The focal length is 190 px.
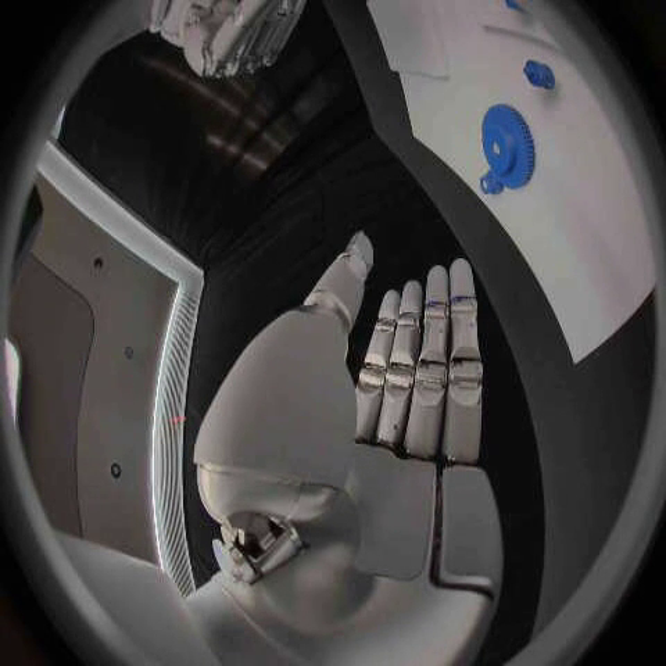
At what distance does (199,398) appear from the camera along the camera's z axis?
104.6 centimetres

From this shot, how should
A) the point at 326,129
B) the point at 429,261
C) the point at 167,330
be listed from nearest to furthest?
the point at 429,261, the point at 326,129, the point at 167,330

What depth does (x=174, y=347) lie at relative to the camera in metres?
1.158

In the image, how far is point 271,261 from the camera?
101.0 cm

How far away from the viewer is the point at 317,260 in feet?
2.734

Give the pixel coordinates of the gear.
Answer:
(507, 143)

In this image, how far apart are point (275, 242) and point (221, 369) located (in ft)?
2.257

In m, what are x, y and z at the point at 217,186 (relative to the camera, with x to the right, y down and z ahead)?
(-0.820, -0.823, 1.010)

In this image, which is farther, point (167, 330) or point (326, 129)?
point (167, 330)

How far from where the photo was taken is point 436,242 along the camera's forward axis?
0.582m

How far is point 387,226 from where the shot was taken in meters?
0.699

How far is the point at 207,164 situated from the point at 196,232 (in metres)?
0.561

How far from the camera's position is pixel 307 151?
94.3 centimetres

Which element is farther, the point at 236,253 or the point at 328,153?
the point at 236,253

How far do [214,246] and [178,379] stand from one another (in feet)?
3.122

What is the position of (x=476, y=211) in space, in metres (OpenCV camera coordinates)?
(0.195, -0.135, 0.194)

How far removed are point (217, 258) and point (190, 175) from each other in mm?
698

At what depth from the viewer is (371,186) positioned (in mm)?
801
